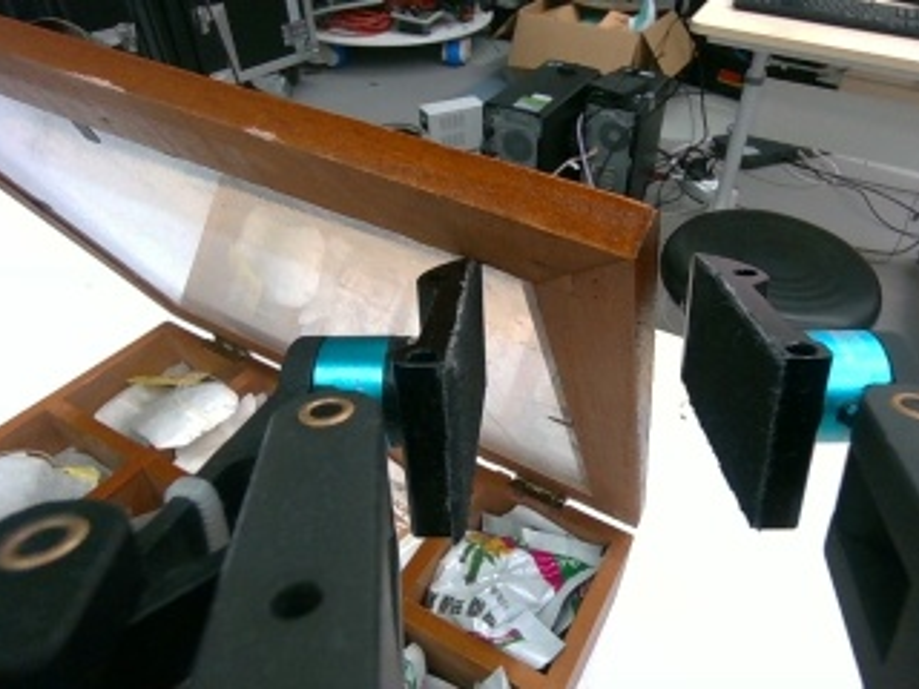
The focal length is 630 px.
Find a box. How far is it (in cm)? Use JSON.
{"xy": [552, 35], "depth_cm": 234.7}
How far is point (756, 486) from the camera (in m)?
0.087
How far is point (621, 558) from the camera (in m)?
0.232
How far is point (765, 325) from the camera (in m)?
0.087
